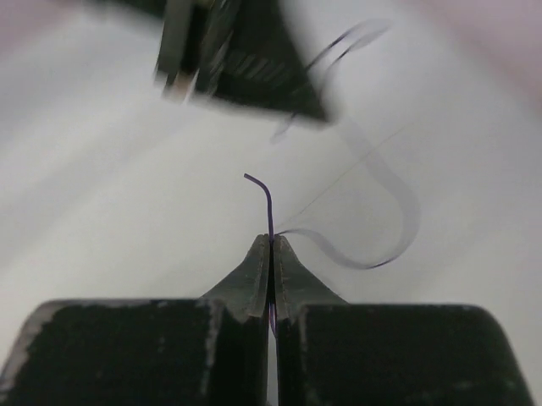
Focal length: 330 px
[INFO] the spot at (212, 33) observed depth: 6 in
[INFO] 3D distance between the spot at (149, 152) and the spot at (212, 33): 10 in
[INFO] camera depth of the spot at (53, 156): 15 in
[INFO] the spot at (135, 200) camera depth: 14 in
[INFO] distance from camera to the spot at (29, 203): 15 in
